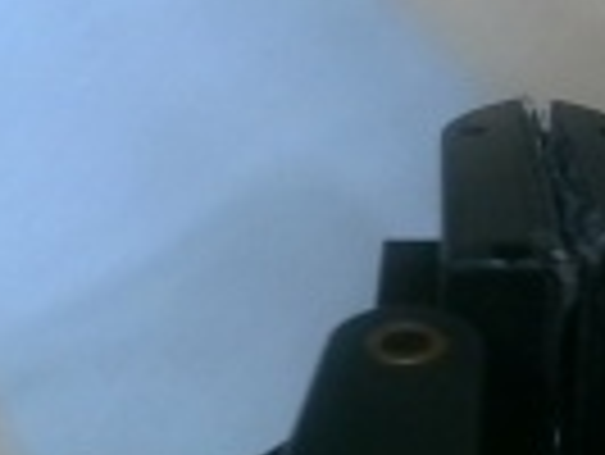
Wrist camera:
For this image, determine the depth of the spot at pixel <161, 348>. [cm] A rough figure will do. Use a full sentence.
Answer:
The spot at pixel <161, 348> is at a depth of 14 centimetres.
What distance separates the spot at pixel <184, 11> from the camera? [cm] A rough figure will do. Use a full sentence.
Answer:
The depth of the spot at pixel <184, 11> is 15 centimetres.
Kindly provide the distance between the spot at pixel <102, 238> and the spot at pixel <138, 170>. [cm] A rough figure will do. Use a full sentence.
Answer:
The real-world distance between the spot at pixel <102, 238> and the spot at pixel <138, 170> is approximately 1 centimetre.
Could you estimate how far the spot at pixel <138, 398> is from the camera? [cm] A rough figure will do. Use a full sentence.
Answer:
Seen from the camera, the spot at pixel <138, 398> lies at a depth of 14 centimetres.
